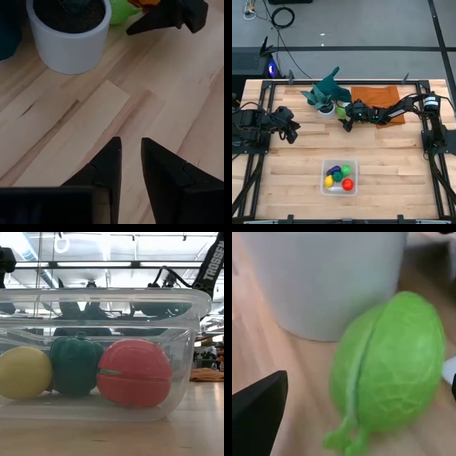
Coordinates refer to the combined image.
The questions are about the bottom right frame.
farther target (the fruit at <388, 373>, the spot at pixel <282, 442>) = spot at pixel <282, 442>
farther from camera (the spot at pixel <232, 359> vs the spot at pixel <237, 300>) = spot at pixel <237, 300>
the spot at pixel <426, 252> distance from viewpoint (centimetres) = 21.2
est. distance the fruit at <388, 373> to the spot at pixel <282, 442> (centimetres) = 6.9
the spot at pixel <455, 449> distance from lens (centimetres) = 11.0
estimated depth of the spot at pixel <445, 257> (centimetres) = 20.6
